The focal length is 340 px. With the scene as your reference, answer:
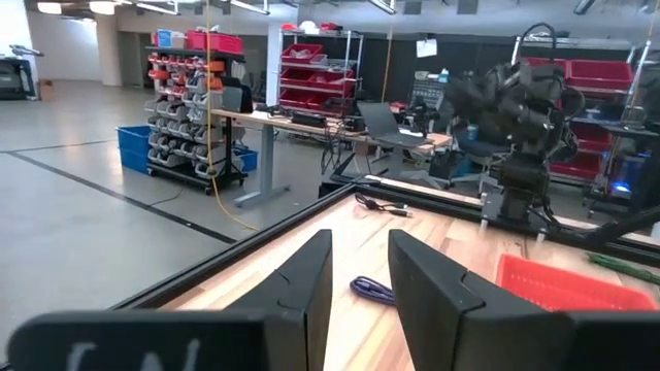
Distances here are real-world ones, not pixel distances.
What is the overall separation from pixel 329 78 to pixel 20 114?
456.7 centimetres

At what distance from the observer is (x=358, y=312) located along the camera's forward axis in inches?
16.08

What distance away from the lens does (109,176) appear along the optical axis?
10.406 feet

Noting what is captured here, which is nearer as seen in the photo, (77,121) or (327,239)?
(327,239)

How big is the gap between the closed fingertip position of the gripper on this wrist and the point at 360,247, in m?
0.472

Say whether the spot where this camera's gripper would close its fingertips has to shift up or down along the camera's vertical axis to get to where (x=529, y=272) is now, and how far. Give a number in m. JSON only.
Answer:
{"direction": "down", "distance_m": 0.088}

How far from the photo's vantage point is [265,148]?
118.91 inches

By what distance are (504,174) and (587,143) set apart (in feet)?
12.994

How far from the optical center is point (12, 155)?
3.471 meters

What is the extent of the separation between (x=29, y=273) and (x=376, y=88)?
446.3 cm

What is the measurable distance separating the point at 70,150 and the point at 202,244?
2.841 meters

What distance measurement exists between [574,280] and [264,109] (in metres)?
2.603

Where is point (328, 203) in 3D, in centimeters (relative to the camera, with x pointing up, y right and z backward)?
(-3.3, -0.9, -74.0)

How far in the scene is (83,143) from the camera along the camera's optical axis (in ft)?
13.320

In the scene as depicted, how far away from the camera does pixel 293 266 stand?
78 millimetres

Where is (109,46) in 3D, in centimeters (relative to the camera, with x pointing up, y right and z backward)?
(226.0, -355.6, -526.7)

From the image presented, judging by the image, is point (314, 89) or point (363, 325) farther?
point (314, 89)

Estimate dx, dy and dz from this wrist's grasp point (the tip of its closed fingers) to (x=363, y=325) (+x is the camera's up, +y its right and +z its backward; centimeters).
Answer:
(-14.1, 2.6, -27.9)

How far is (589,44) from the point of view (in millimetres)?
4121

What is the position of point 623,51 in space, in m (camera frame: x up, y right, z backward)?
(1.654, 3.495, -3.974)

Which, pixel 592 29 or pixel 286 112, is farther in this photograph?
pixel 592 29

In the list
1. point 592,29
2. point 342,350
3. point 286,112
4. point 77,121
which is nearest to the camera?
point 342,350

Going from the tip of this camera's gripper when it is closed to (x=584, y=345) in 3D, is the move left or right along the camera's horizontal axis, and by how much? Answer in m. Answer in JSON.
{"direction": "right", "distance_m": 0.017}

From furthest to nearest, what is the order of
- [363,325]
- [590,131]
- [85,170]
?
1. [590,131]
2. [85,170]
3. [363,325]

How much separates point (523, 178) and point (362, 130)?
1.617 meters

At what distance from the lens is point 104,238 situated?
2.118m

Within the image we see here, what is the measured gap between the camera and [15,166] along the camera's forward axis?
3174 millimetres
